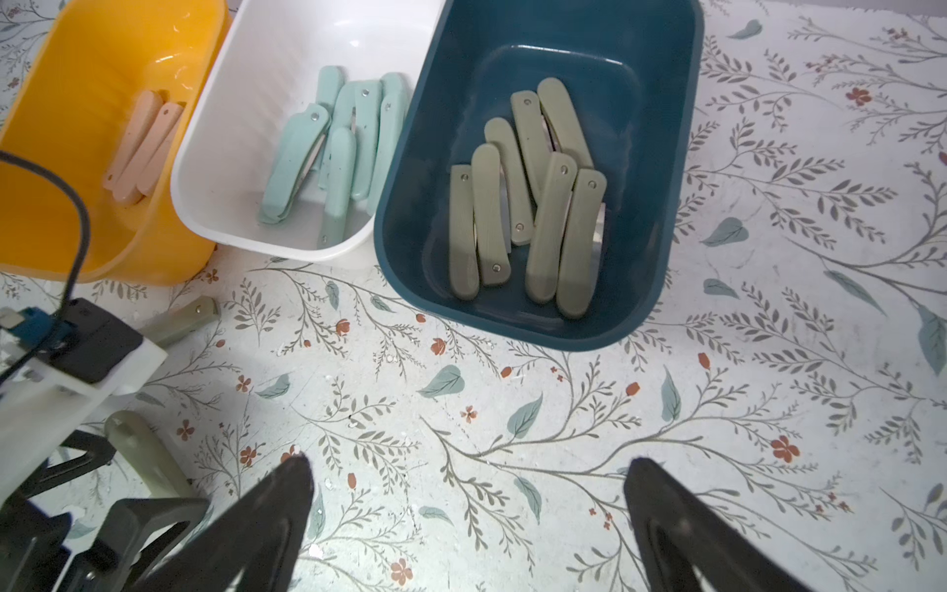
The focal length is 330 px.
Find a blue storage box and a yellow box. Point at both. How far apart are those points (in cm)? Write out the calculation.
Blue storage box: pixel (619, 48), depth ≈ 26.2 cm
Yellow box: pixel (120, 48), depth ≈ 31.0 cm
Offset in the image plane ≈ 44.9 cm
Depth offset = 31.0 − 26.2 = 4.8 cm
Distance = √(offset in the image plane² + depth offset²) = √(44.9² + 4.8²) = 45.2 cm
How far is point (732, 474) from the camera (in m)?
0.21
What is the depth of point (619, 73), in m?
0.27
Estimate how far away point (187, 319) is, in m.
0.27
